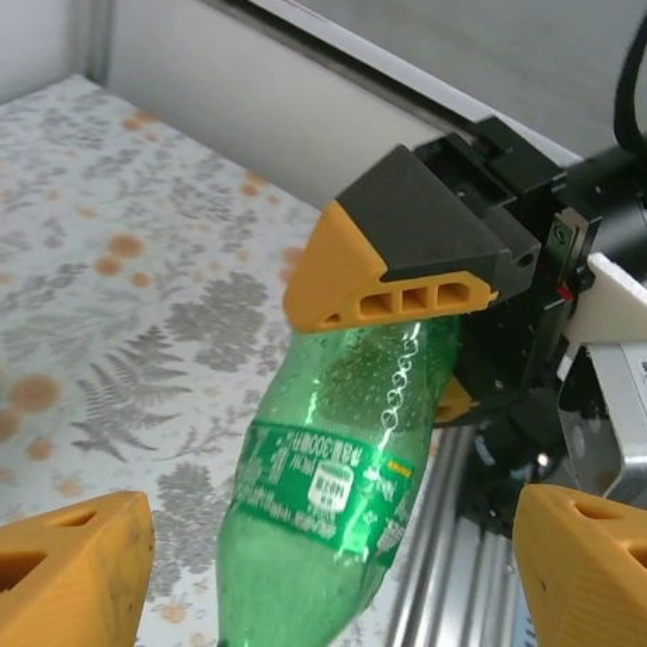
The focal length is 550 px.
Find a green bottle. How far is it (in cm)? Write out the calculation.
Location: (333, 458)
Endpoints: (240, 454), (413, 502)
Span in the image = sqrt((413 - 240)^2 + (502 - 454)^2) = 180 px
Real span ≈ 5.5 cm
Distance = focal length * real span / span in the image = 550 * 5.5 / 180 = 16.8 cm
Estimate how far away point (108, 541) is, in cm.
7.8
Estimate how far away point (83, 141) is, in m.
0.744
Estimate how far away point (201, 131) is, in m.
0.968
